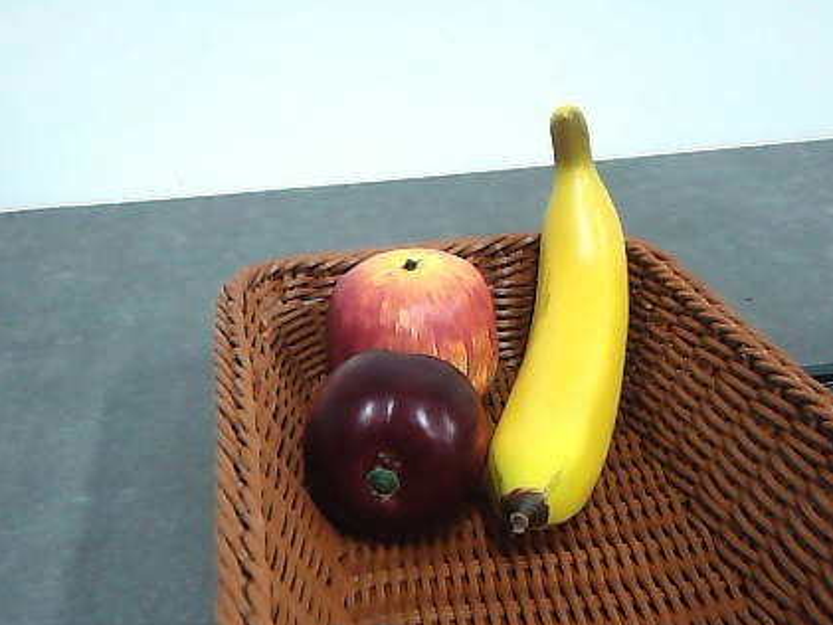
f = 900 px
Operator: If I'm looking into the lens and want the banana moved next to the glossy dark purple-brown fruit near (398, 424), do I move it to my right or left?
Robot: right
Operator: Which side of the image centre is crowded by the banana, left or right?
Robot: right
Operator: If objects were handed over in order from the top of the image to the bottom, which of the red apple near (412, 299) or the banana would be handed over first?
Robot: the red apple
